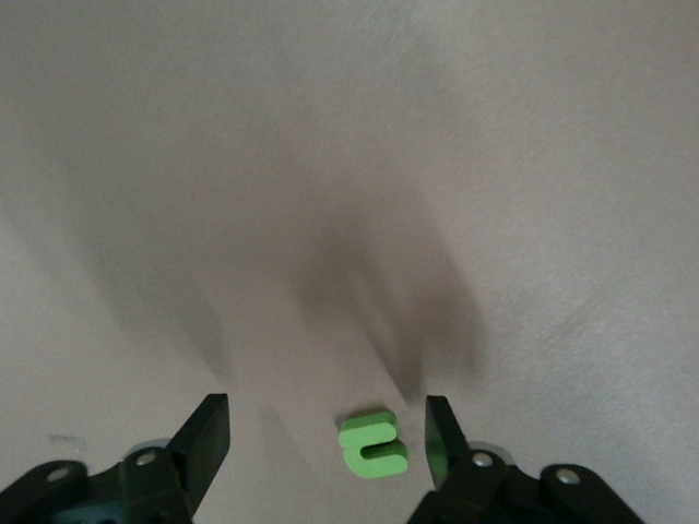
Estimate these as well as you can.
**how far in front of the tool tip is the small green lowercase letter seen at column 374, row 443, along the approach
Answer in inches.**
About 0.4 inches along the axis.

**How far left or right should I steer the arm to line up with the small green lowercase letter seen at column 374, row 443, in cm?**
Should be 1.9 centimeters to the right.

